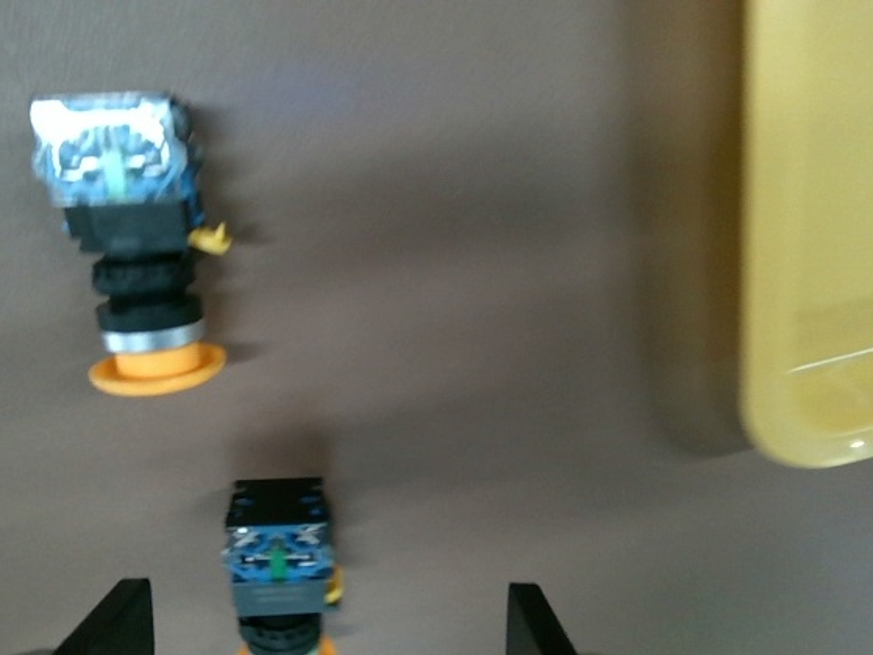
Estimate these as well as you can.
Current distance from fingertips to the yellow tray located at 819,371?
I'd put it at 19.1 cm.
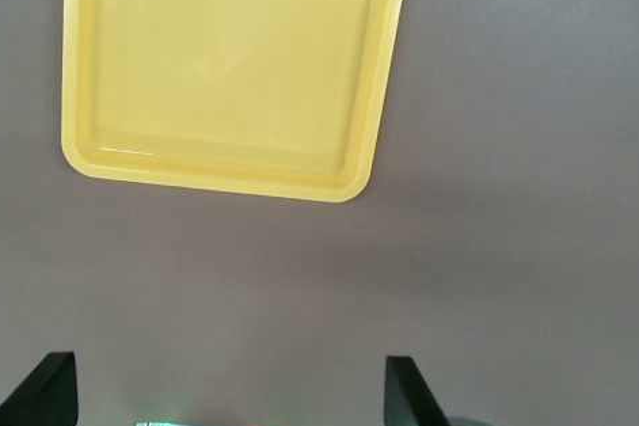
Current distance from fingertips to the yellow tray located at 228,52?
I'd put it at 44.2 cm.
